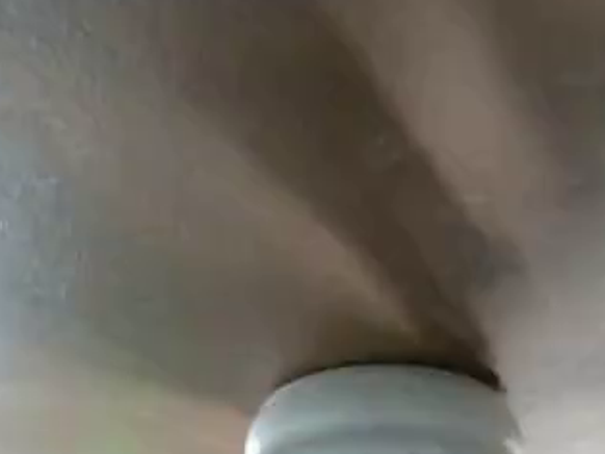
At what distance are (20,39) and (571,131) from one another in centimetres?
6.3

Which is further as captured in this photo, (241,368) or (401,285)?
(241,368)

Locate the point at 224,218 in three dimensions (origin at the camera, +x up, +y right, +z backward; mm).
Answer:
(1, -11, -111)

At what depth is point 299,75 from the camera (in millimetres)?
85

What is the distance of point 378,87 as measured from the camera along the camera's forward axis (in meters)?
0.086

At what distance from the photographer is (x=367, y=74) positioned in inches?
3.31

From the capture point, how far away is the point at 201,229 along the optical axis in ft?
0.372

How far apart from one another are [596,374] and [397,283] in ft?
0.194

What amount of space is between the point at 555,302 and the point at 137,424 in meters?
0.113

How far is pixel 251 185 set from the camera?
103 mm

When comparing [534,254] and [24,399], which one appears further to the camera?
[24,399]

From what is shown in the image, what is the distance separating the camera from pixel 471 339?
14.0 centimetres

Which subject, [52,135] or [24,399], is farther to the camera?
[24,399]

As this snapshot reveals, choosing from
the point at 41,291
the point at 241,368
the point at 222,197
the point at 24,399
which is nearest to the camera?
the point at 222,197

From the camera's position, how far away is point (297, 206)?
4.19 inches

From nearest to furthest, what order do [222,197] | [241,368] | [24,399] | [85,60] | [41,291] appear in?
1. [85,60]
2. [222,197]
3. [41,291]
4. [241,368]
5. [24,399]

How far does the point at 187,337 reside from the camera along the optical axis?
0.478 feet

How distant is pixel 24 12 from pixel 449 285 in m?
0.074

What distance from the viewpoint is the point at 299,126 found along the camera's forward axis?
92 mm

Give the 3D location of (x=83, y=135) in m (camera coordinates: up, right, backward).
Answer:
(0.011, -0.026, -0.097)

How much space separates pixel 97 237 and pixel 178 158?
25 mm

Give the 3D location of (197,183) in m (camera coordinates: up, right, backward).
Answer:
(0.006, -0.014, -0.104)

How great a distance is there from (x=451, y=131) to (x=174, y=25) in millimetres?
34
